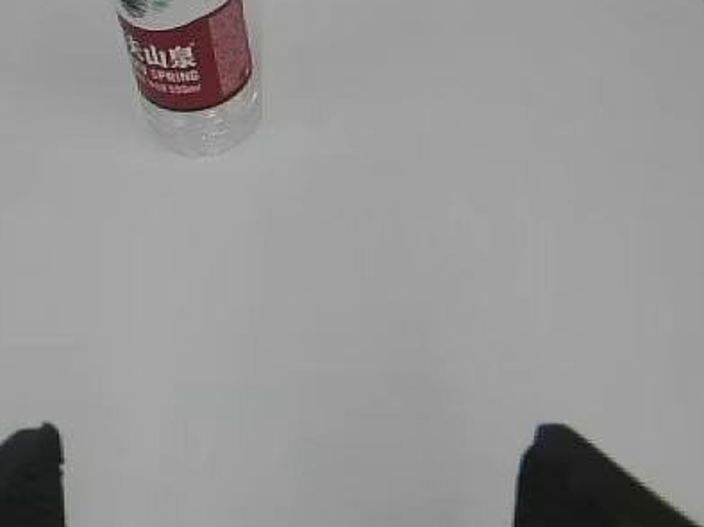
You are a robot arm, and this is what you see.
The estimated depth of the point at (306, 120) from the camera is 450 mm.
The estimated depth of the bottle at (176, 22) from the camera is 378 mm.
The estimated depth of the point at (585, 492) from the camera is 96 mm.
The estimated depth of the point at (213, 347) from the camera is 369 mm.
The estimated depth of the point at (447, 308) from the camera is 380 mm.
The estimated depth of the point at (642, 415) from the camera is 352 mm.
The photo places the point at (679, 174) at a depth of 425 mm.
The z-distance from the camera to the point at (676, 324) is 377 mm.
